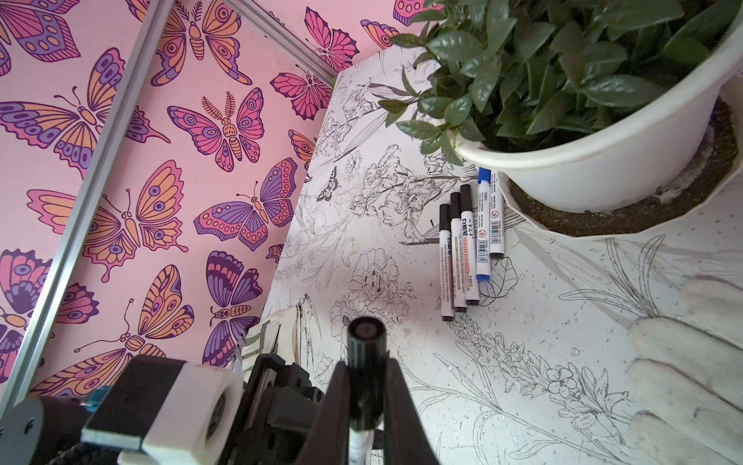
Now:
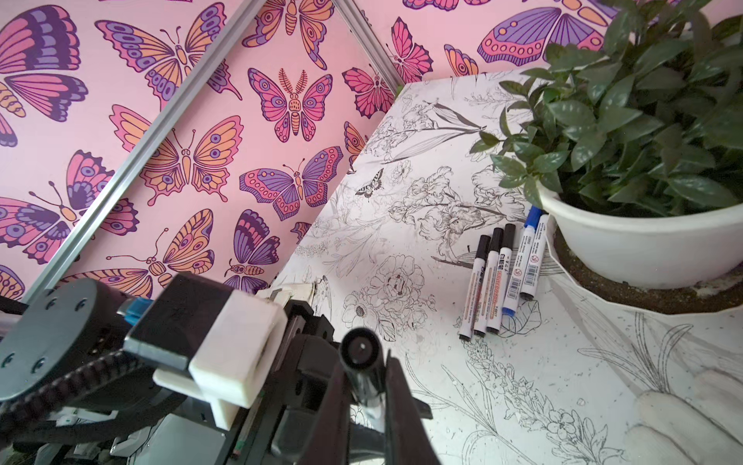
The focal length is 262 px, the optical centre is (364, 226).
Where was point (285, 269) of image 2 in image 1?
[269, 299]
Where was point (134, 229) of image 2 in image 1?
[95, 312]
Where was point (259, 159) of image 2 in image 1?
[209, 197]
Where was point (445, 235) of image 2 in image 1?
[407, 215]
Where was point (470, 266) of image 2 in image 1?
[437, 241]
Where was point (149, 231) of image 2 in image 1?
[112, 308]
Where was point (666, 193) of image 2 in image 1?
[588, 105]
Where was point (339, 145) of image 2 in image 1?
[290, 156]
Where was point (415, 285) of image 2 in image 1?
[391, 277]
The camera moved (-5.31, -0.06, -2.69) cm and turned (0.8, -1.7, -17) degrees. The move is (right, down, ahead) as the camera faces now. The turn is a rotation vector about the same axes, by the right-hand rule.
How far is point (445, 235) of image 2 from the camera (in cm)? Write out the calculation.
Same point in image 1: (407, 215)
Lens distortion: small
With the camera's turn undone = (407, 215) rotated by (-0.8, 1.7, 17) degrees = (416, 233)
Parallax in x = 416 − 445 = -29 px
Pixels from centre = 416 − 364 = 52 px
Depth = (focal length × move right − pixels from centre × move ahead) / parallax = (262 × (-5.31) − 52 × (-2.69)) / (-29) = (-1391.22 − (-139.88)) / (-29) = -1251.34 / (-29) = 43.1 cm
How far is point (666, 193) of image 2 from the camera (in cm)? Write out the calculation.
Same point in image 1: (588, 105)
Lens distortion: small, but non-square pixels can throw off triangulation
Depth by eye ≈ 16.3 cm
